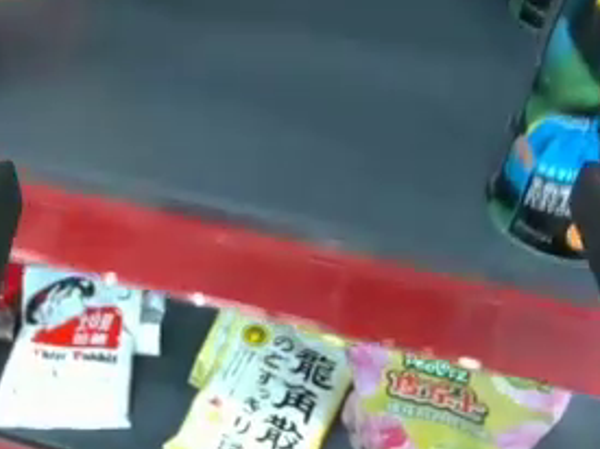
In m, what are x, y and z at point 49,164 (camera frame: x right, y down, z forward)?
(-0.117, -0.028, 0.321)

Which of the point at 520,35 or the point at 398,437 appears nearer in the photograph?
the point at 520,35

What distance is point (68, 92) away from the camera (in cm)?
35.7

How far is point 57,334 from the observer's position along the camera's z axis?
0.687 m

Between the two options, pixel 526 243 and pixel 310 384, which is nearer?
pixel 526 243

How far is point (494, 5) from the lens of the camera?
43.5 centimetres

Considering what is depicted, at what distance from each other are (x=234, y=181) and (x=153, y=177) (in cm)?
3.7

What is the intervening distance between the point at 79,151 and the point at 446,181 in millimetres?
169

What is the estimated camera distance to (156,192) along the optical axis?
1.031ft

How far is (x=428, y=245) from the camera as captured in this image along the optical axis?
305 millimetres

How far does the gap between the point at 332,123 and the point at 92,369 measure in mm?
431

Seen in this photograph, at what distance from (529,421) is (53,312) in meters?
0.442

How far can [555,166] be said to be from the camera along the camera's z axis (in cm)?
27.1

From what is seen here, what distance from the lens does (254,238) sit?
1.021 ft

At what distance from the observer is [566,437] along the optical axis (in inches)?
48.25

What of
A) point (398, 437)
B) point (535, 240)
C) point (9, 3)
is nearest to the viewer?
point (535, 240)

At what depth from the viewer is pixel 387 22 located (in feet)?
1.359

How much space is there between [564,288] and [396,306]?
0.067 meters

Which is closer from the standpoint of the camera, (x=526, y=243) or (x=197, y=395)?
(x=526, y=243)

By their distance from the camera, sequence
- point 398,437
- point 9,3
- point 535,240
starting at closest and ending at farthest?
point 535,240 < point 9,3 < point 398,437

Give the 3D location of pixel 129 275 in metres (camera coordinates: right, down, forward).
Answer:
(-0.081, 0.024, 0.330)

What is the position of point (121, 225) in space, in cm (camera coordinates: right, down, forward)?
(-8.2, 0.1, 31.9)

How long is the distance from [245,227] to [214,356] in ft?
1.367
